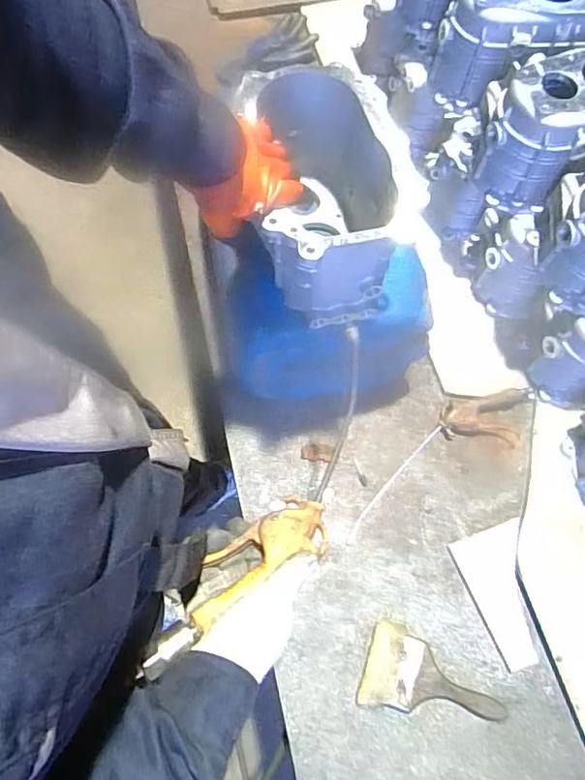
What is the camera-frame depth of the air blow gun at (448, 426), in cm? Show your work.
Opposite edges: (349, 541), (529, 388)
Physical size parallel to the image plane ≈ 37.4 cm
Size in the image = √((529 - 349)² + (541 - 388)²) = 236 px
Focal length ≈ 540 px
Distance = focal length × physical size / size in the image = 540 × 37.4 / 236 = 85.6 cm
